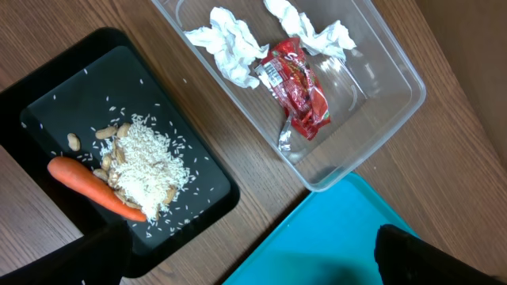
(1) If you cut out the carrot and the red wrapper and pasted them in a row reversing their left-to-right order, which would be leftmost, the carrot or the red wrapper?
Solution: the red wrapper
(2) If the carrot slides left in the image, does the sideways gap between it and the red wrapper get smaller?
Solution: no
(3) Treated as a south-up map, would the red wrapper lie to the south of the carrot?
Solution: yes
